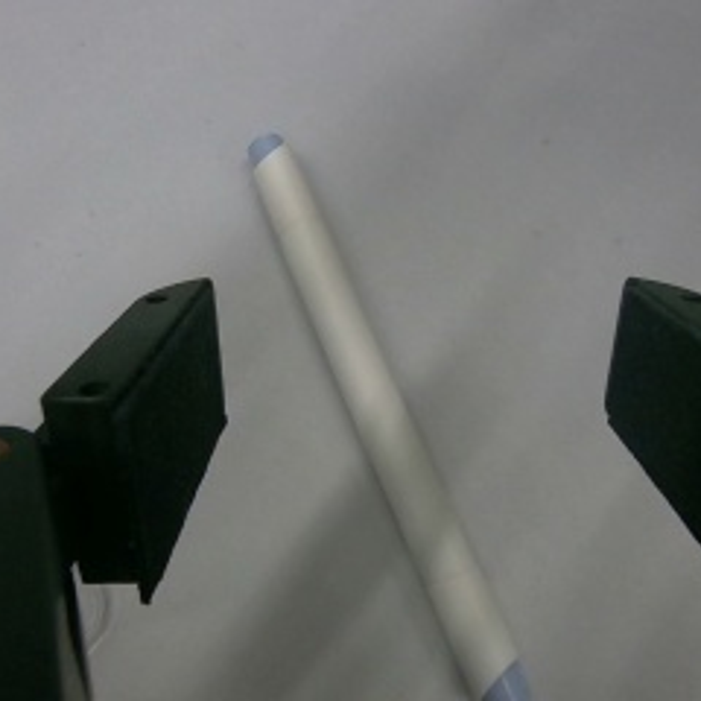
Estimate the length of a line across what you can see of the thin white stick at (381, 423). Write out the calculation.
True size ≈ 1.2 cm
Edges: (358, 433), (406, 413)
Apparent size = √((406 − 358)² + (433 − 413)²) = 52 px
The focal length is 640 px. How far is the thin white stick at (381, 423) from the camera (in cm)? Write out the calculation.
Depth = focal length × true size ÷ apparent size = 640 × 1.2 ÷ 52 = 14.8 cm
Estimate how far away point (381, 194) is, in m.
0.18
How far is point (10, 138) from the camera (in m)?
0.18
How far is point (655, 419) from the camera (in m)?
0.10
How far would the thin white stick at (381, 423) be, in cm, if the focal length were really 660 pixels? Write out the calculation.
Depth = focal length × true size ÷ apparent size = 660 × 1.2 ÷ 52 = 15.2 cm
